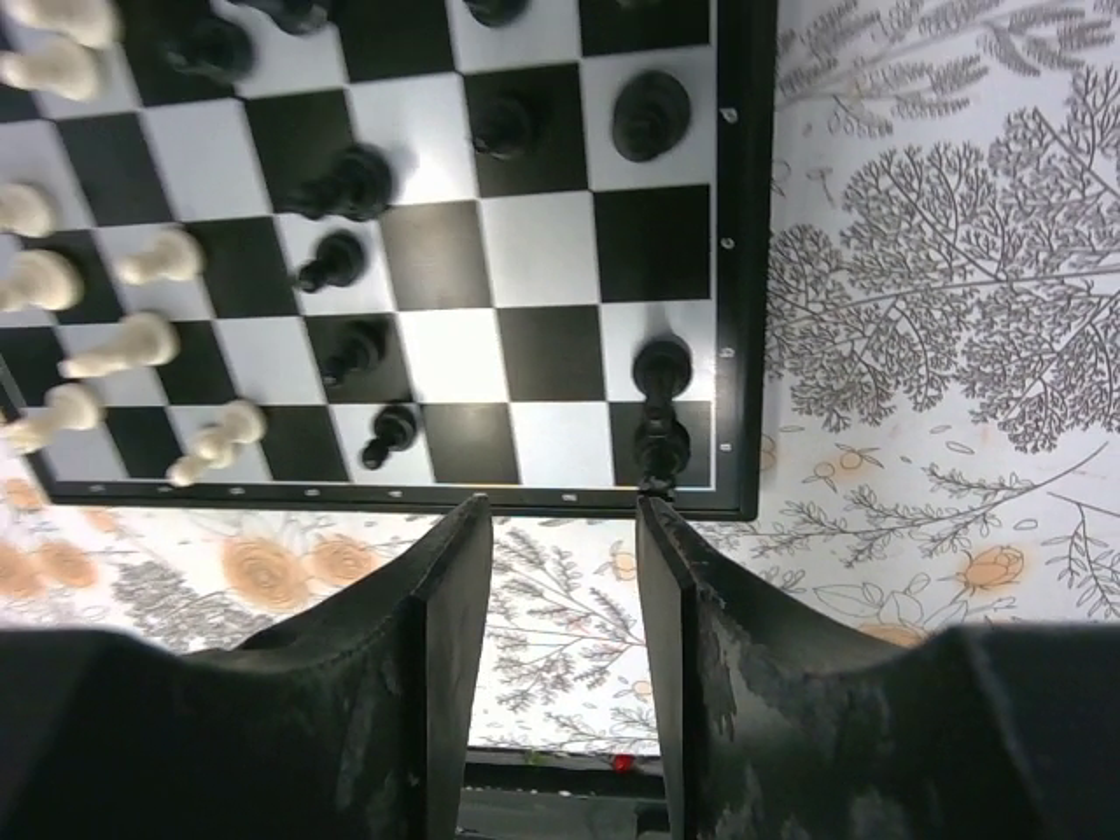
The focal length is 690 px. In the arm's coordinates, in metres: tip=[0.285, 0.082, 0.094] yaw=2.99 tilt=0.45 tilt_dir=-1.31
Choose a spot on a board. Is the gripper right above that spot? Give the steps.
Board: pixel (515, 287)
Where the gripper would land: (605, 390)
Gap right in the picture ≈ -0.027 m
Gap up in the picture ≈ 0.031 m
Picture right, in the arm's axes = (cos(yaw), sin(yaw)) = (cos(2.99), sin(2.99)) = (-0.989, 0.151)
Picture up, in the arm's axes = (-sin(yaw), cos(yaw)) = (-0.151, -0.989)
Move = gap right · picture right + gap up · picture up = -0.027 · (-0.989, 0.151) + 0.031 · (-0.151, -0.989) = (0.022, -0.035) m
Target = tip + move = (0.285, 0.082) + (0.022, -0.035) = (0.307, 0.047) m
Distance to move = √(0.022² + (-0.035)²) = 0.041 m
Lined up (within 0.02 m)? 0.041 ≥ 0.02, so no
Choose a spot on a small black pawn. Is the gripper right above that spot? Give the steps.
Small black pawn: pixel (394, 427)
Where the gripper would land: (605, 390)
Gap right in the picture ≈ -0.068 m
Gap up in the picture ≈ -0.017 m
Picture right, in the arm's axes = (cos(yaw), sin(yaw)) = (cos(2.99), sin(2.99)) = (-0.989, 0.151)
Picture up, in the arm's axes = (-sin(yaw), cos(yaw)) = (-0.151, -0.989)
Move = gap right · picture right + gap up · picture up = -0.068 · (-0.989, 0.151) + (-0.017) · (-0.151, -0.989) = (0.070, 0.007) m
Target = tip + move = (0.285, 0.082) + (0.070, 0.007) = (0.355, 0.089) m
Distance to move = √(0.070² + 0.007²) = 0.070 m
Lined up (within 0.02 m)? 0.070 ≥ 0.02, so no
